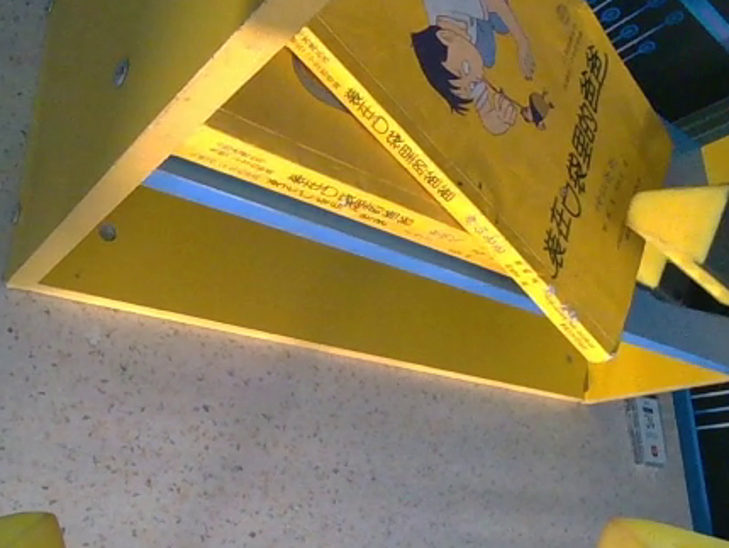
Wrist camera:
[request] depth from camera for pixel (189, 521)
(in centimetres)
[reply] 33.1 centimetres, roughly.
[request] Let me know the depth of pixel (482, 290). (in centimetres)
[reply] Looks like 32.6 centimetres.
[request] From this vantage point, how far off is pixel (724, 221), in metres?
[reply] It's roughly 0.289 metres from the lens.
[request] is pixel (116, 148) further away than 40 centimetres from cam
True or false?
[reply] False.
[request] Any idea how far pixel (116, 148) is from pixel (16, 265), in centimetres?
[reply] I'd say 12.3 centimetres.
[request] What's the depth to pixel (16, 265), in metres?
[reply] Looks like 0.295 metres.
